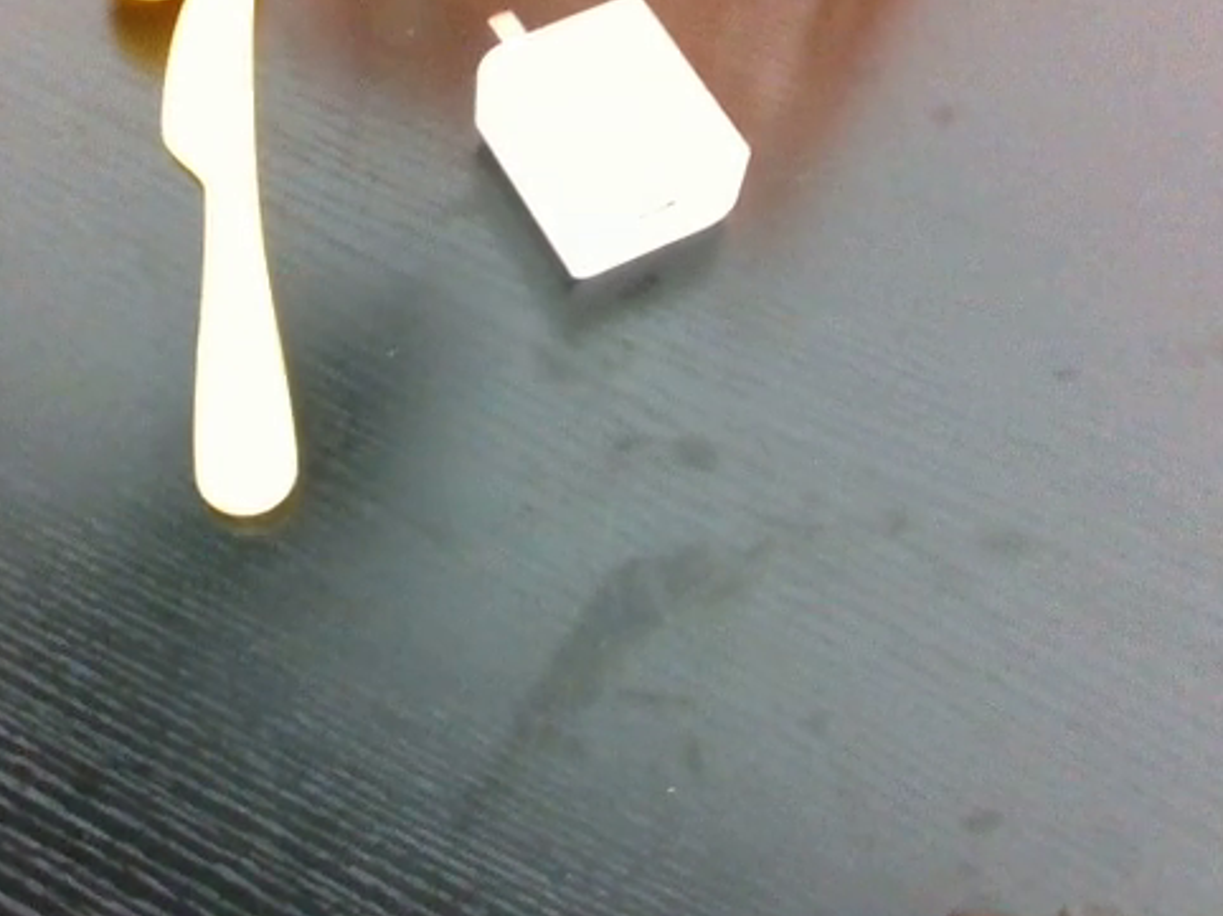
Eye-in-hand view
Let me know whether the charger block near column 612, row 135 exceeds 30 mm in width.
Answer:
Yes.
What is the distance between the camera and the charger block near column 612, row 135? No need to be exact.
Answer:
~365 mm.
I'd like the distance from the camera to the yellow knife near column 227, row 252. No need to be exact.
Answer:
~379 mm.
